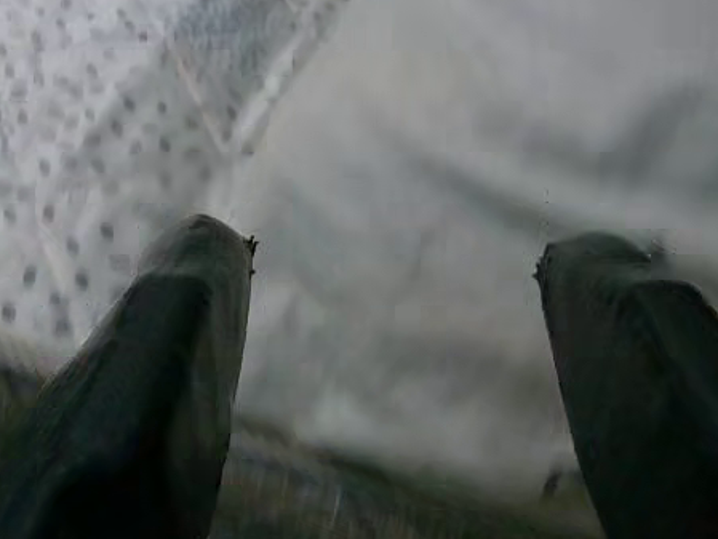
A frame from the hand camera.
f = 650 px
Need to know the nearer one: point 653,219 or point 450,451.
Point 653,219 is the nearer one.
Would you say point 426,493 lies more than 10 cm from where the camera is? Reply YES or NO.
YES
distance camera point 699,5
Approximately 20.8 cm.
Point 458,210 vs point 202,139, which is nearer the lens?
Point 458,210 is nearer the lens.
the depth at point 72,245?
It's roughly 29.4 cm from the lens.
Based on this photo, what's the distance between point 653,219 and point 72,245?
23.9 cm or so.
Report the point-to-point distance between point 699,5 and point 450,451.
About 16.6 cm, straight-line.
